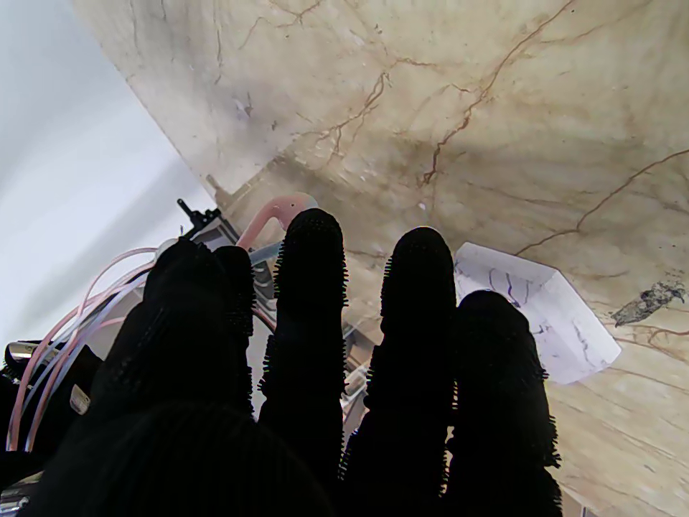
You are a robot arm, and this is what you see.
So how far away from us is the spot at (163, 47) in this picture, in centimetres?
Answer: 38.3 cm.
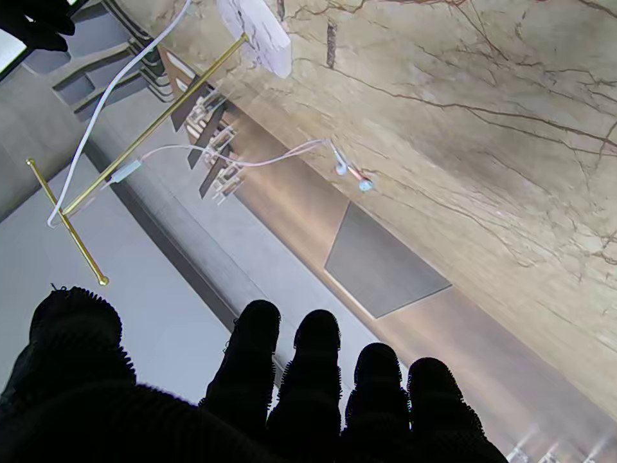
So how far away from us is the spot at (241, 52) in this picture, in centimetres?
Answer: 43.6 cm.
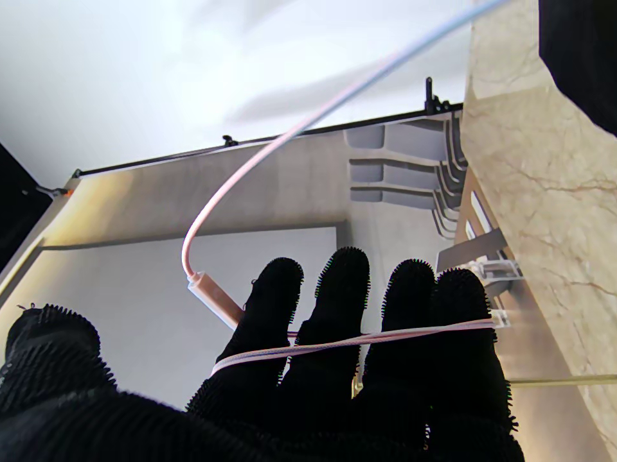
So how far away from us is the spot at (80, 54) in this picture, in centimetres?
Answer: 151.7 cm.
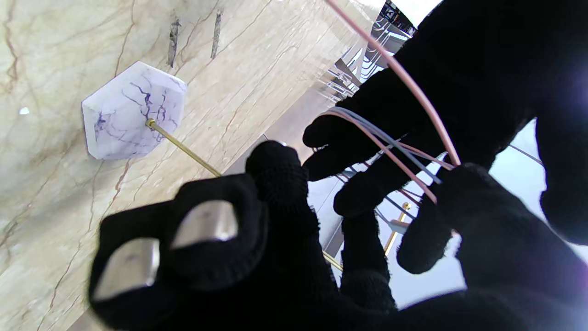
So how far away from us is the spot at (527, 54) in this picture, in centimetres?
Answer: 12.5 cm.
